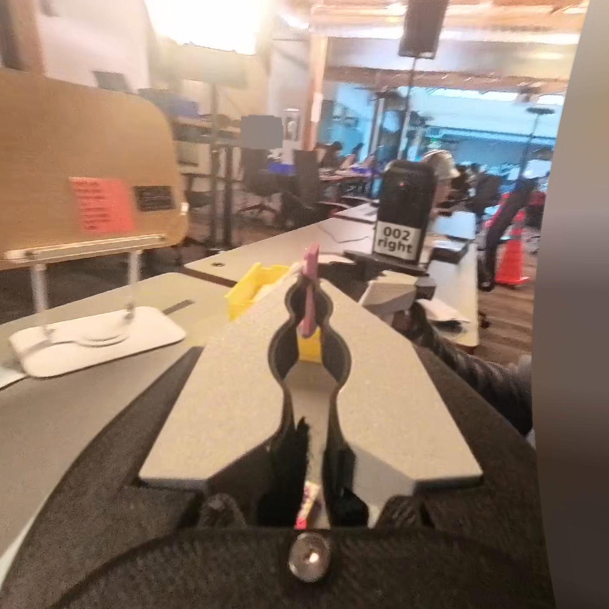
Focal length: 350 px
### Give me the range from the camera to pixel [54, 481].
34.9 cm

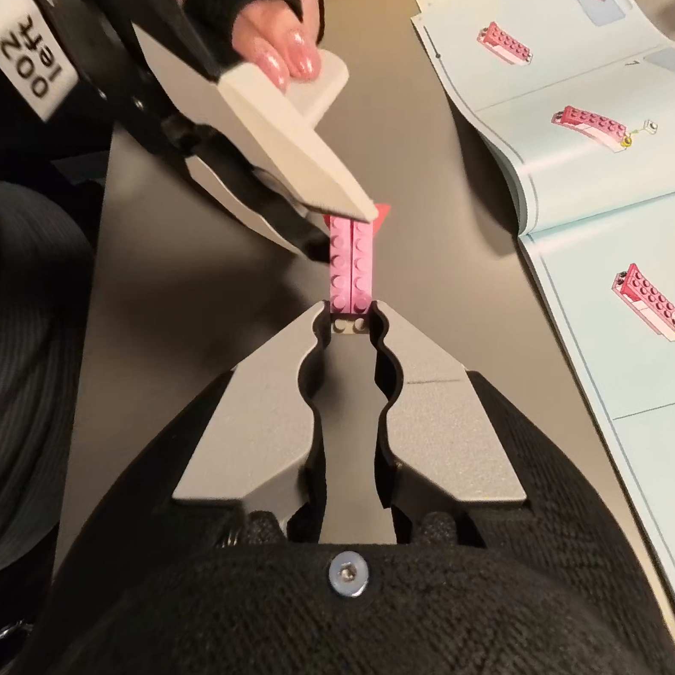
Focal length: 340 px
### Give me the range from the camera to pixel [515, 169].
16.6 cm

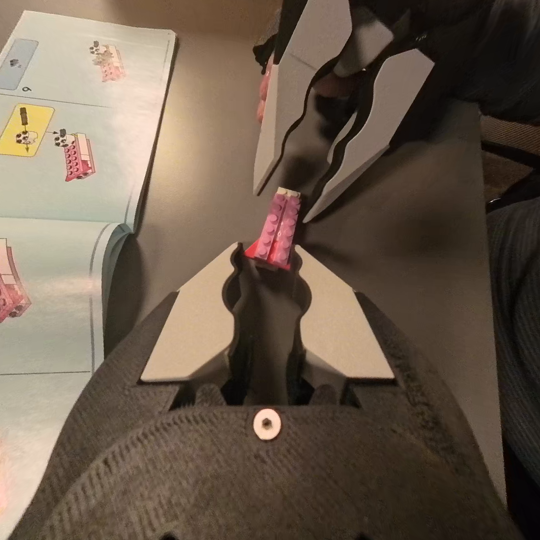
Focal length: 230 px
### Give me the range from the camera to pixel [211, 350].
7.1 cm

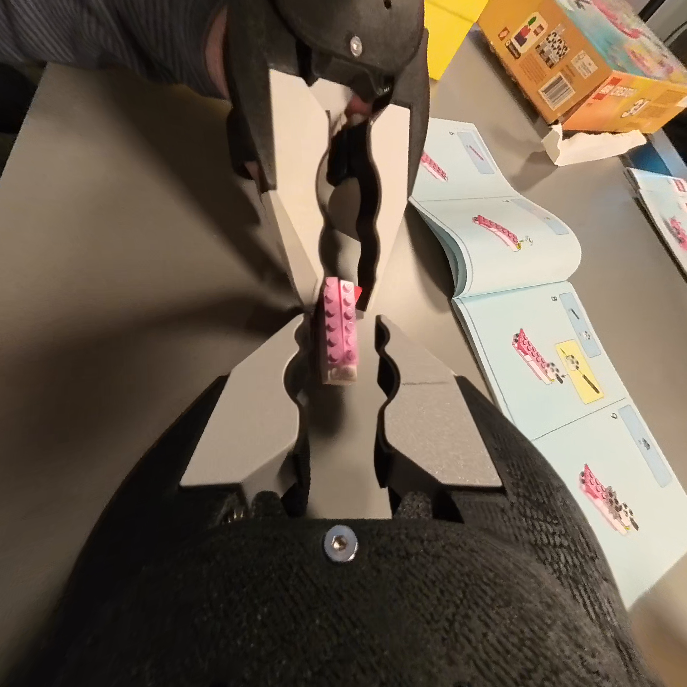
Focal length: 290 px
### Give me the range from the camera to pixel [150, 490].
6.2 cm

